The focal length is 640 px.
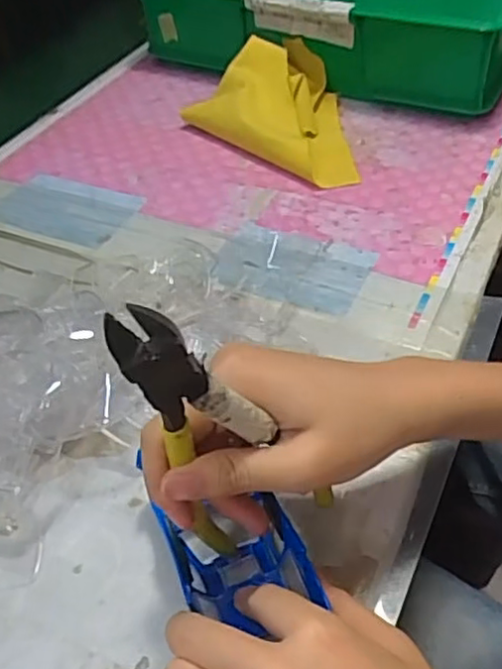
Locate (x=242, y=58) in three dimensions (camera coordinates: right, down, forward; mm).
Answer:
(-4, -240, 594)

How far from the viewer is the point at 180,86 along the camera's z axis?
2.126 ft

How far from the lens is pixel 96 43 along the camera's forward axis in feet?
4.09

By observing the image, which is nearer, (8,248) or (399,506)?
(399,506)

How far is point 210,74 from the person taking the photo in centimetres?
66.3

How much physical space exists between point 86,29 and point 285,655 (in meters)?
1.23

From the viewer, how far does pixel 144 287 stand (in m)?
0.43

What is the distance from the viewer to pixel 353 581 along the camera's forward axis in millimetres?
283

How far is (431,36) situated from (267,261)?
0.868 feet

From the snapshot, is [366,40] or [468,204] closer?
[468,204]

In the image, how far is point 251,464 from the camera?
0.761ft

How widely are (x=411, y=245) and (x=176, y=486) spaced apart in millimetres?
289

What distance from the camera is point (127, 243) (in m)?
0.48

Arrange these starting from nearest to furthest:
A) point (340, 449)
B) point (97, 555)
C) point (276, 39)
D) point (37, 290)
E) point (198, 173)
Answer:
point (340, 449), point (97, 555), point (37, 290), point (198, 173), point (276, 39)

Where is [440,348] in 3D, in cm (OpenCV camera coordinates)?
(11.7, 0.9, 38.2)

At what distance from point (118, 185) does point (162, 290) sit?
149mm

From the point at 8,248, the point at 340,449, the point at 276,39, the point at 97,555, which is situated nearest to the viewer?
the point at 340,449

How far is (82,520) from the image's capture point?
1.065ft

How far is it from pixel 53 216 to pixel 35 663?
33.4 centimetres

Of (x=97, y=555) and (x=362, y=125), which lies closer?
(x=97, y=555)

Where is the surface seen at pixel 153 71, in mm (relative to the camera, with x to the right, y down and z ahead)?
(-92, -256, 676)

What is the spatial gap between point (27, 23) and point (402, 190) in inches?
38.66

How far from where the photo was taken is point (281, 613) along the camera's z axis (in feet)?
0.74
